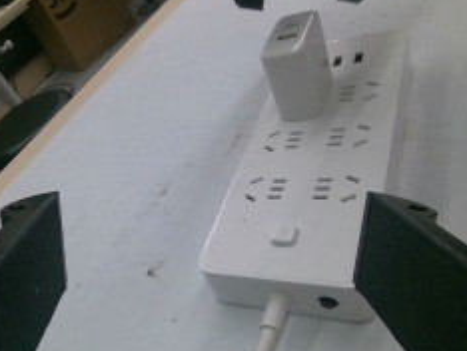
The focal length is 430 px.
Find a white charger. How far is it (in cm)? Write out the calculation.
Position in the image: (294, 56)
Edges: (286, 16), (306, 117)
Size in the image = sqrt((306 - 286)^2 + (117 - 16)^2) = 103 px
True size ≈ 6.4 cm
Depth = focal length * true size / size in the image = 430 * 6.4 / 103 = 26.7 cm
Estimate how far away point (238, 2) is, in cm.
26.8
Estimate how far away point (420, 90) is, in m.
0.293
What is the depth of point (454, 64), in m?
0.297
